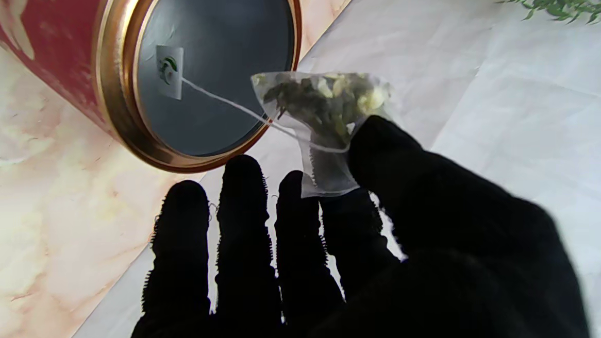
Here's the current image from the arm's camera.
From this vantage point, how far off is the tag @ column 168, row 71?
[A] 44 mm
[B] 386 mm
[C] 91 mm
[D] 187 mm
[C] 91 mm
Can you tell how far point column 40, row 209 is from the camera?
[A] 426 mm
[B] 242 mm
[B] 242 mm
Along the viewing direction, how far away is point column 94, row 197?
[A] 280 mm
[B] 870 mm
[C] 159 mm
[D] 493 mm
[A] 280 mm
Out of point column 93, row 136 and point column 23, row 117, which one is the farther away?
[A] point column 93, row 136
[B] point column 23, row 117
[A] point column 93, row 136
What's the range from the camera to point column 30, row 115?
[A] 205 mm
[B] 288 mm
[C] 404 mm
[A] 205 mm
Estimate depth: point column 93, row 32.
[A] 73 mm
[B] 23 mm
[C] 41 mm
[A] 73 mm
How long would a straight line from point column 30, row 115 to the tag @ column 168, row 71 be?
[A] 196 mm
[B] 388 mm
[A] 196 mm
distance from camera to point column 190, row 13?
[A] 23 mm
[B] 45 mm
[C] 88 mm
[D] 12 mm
[C] 88 mm
